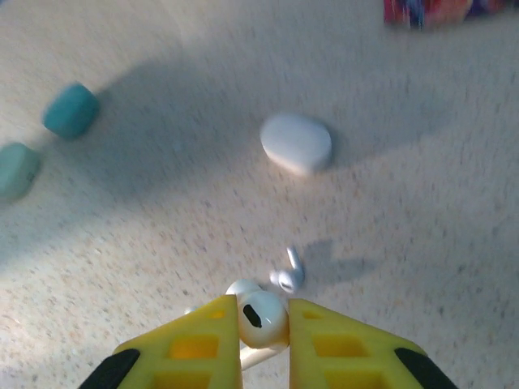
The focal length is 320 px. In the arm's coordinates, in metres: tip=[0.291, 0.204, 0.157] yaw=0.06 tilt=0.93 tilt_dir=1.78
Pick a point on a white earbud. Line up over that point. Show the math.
White earbud: at (261, 321)
Spot straight below the gripper: (265, 315)
Error right in the picture: about 0.001 m
Error up in the picture: about -0.003 m
Picture right, in the arm's axes = (cos(yaw), sin(yaw)) = (cos(0.06), sin(0.06)) = (0.998, 0.060)
Picture up, in the arm's axes = (-sin(yaw), cos(yaw)) = (-0.060, 0.998)
Move = error right * picture right + error up * picture up = 0.001 * (0.998, 0.060) + (-0.003) * (-0.060, 0.998) = (0.001, -0.003) m
New position = tip + move = (0.291, 0.204) + (0.001, -0.003) = (0.292, 0.201) m
Length of the move = sqrt(0.001^2 + (-0.003)^2) = 0.003 m
Already lined up (within 0.02 m)? 0.003 < 0.02, so yes
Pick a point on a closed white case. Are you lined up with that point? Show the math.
Closed white case: at (296, 143)
Spot straight below the gripper: (265, 315)
Error right in the picture: about 0.004 m
Error up in the picture: about 0.136 m
Picture right, in the arm's axes = (cos(yaw), sin(yaw)) = (cos(0.06), sin(0.06)) = (0.998, 0.060)
Picture up, in the arm's axes = (-sin(yaw), cos(yaw)) = (-0.060, 0.998)
Move = error right * picture right + error up * picture up = 0.004 * (0.998, 0.060) + 0.136 * (-0.060, 0.998) = (-0.004, 0.136) m
New position = tip + move = (0.291, 0.204) + (-0.004, 0.136) = (0.287, 0.340) m
Length of the move = sqrt((-0.004)^2 + 0.136^2) = 0.136 m
Lined up (within 0.02 m)? 0.136 >= 0.02, so no
